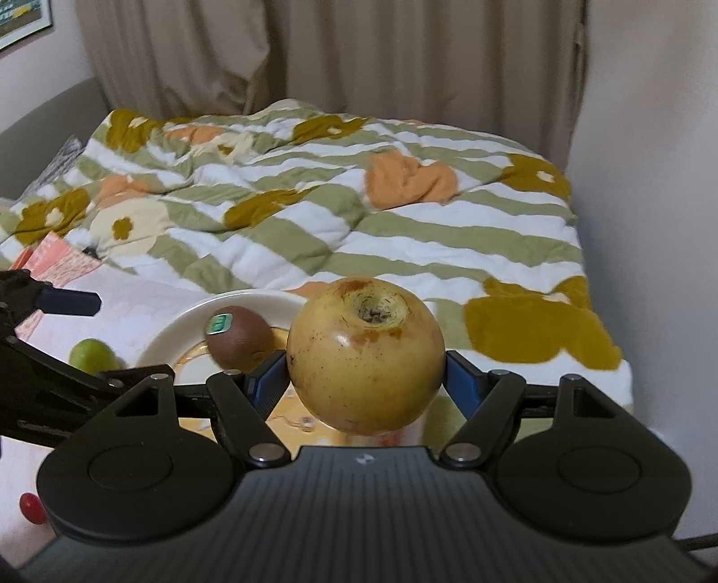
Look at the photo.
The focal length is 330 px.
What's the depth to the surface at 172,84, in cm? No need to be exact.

Roughly 110 centimeters.

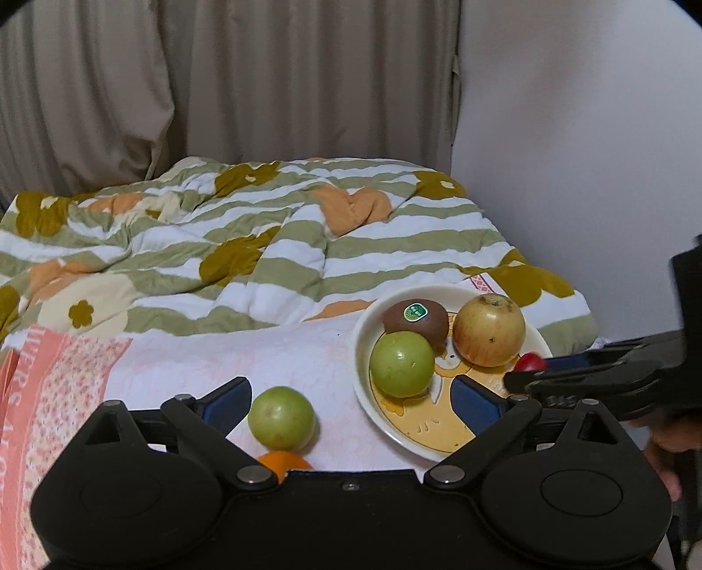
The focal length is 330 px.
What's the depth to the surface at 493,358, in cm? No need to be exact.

Roughly 28 centimeters.

